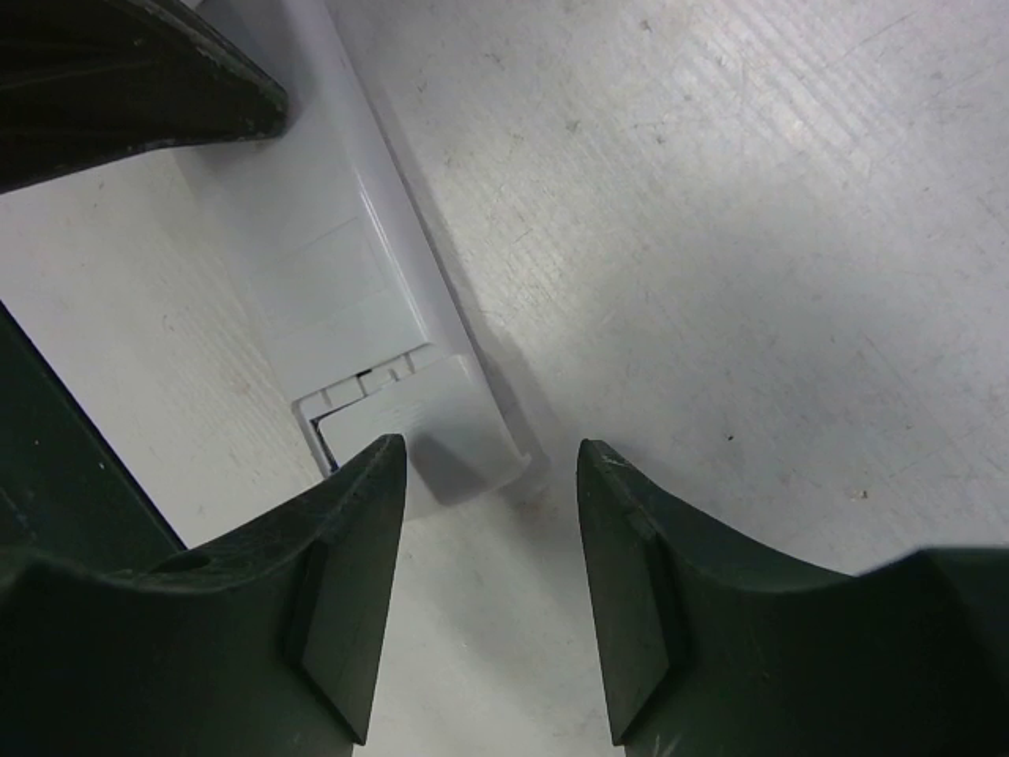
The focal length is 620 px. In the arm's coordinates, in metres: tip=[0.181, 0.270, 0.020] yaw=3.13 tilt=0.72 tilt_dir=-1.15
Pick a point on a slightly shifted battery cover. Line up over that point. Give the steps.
Slightly shifted battery cover: at (413, 423)
Going straight down, the gripper lands at: (494, 450)
Offset right in the image ≈ -0.020 m
Offset up in the image ≈ 0.006 m
Image right, in the arm's axes = (cos(yaw), sin(yaw)) = (cos(3.13), sin(3.13)) = (-1.000, 0.012)
Image up, in the arm's axes = (-sin(yaw), cos(yaw)) = (-0.012, -1.000)
Move = offset right · image right + offset up · image up = -0.020 · (-1.000, 0.012) + 0.006 · (-0.012, -1.000) = (0.020, -0.006) m
Target = tip + move = (0.181, 0.270) + (0.020, -0.006) = (0.201, 0.264) m
Distance to move = √(0.020² + (-0.006)²) = 0.021 m
Lined up already (within 0.02 m)? 0.021 ≥ 0.02, so no
